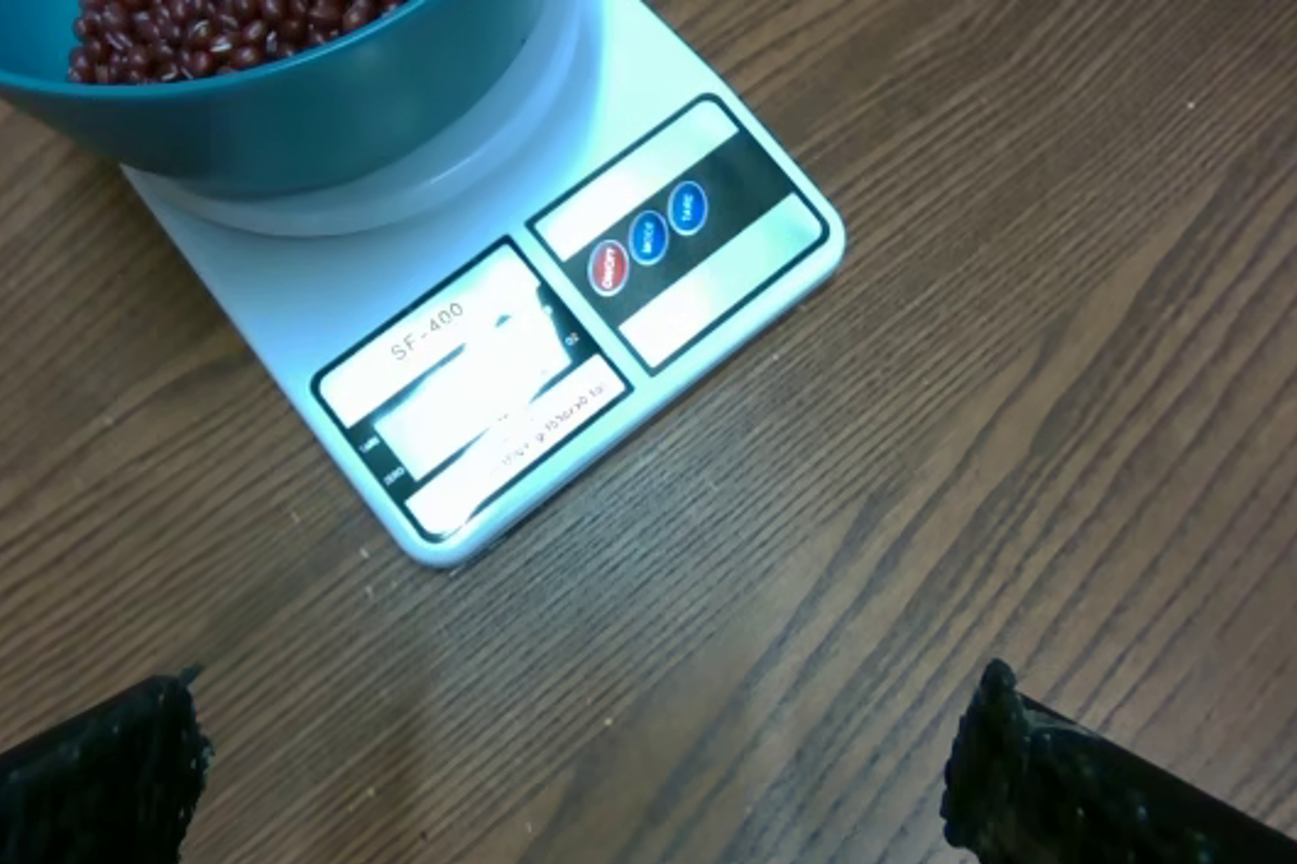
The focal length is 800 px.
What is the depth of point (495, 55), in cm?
18.3
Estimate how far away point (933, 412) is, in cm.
22.5
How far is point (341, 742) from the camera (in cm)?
20.7
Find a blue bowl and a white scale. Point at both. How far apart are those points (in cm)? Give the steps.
Blue bowl: pixel (285, 126), depth ≈ 15.7 cm
White scale: pixel (480, 302), depth ≈ 21.5 cm
Gap across the image ≈ 4.0 cm
Depth gap = 21.5 - 15.7 = 5.8 cm
Straight-line distance = √(gap across the image² + depth gap²) = √(4.0² + 5.8²) = 7.0 cm
